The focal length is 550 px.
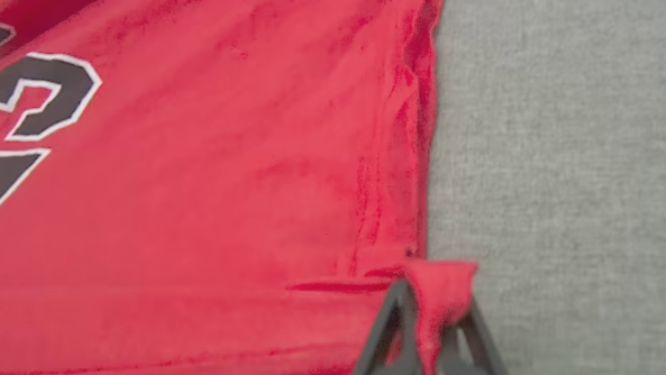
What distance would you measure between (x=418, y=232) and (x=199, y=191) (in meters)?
0.077

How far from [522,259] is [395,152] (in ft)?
0.169

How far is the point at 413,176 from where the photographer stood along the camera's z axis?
16.3 centimetres

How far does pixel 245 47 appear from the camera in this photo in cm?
23.4

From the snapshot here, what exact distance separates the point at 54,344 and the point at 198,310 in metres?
0.045

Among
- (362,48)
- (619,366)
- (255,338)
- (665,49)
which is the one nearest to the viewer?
(619,366)

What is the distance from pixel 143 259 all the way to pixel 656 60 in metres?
0.175

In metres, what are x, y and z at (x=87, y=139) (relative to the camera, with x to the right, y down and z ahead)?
(-0.090, -0.017, 0.227)

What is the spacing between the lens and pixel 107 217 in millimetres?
195

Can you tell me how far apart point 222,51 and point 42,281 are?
109 mm

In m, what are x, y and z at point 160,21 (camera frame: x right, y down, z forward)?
(-0.074, -0.071, 0.266)

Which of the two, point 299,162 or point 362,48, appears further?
point 362,48

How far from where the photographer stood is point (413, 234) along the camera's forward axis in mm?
150

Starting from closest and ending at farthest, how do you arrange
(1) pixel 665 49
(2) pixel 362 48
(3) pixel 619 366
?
(3) pixel 619 366
(1) pixel 665 49
(2) pixel 362 48

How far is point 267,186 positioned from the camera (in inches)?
7.14

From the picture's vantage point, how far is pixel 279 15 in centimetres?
24.1

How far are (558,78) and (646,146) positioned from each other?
0.040 metres

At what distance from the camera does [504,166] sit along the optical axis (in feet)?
0.527

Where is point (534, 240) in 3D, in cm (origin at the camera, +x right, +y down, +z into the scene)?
(5.4, 1.4, 14.3)

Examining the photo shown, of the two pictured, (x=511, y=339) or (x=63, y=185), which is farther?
(x=63, y=185)

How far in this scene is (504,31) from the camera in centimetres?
20.1

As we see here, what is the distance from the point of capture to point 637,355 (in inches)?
4.60

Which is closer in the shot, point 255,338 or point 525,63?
point 255,338
